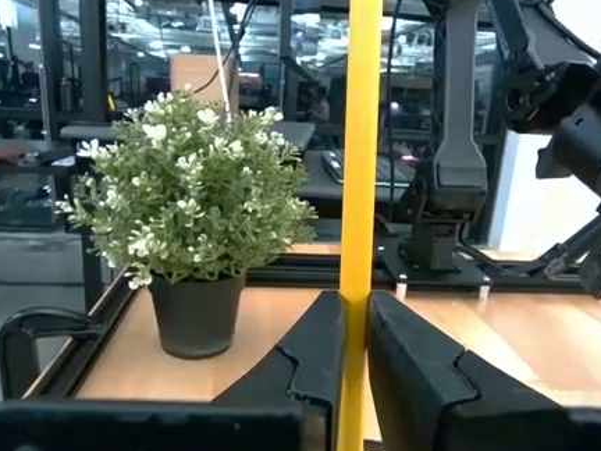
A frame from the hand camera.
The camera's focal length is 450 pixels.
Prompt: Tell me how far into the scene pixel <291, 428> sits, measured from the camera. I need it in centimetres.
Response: 3.4 centimetres

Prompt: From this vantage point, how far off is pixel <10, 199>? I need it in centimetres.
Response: 285.3 centimetres

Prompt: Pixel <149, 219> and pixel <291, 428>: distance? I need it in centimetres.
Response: 29.4 centimetres

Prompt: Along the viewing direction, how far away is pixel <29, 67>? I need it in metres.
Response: 2.825 metres

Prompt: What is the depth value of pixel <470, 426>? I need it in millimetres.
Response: 43 millimetres

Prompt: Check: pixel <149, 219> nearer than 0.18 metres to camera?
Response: No

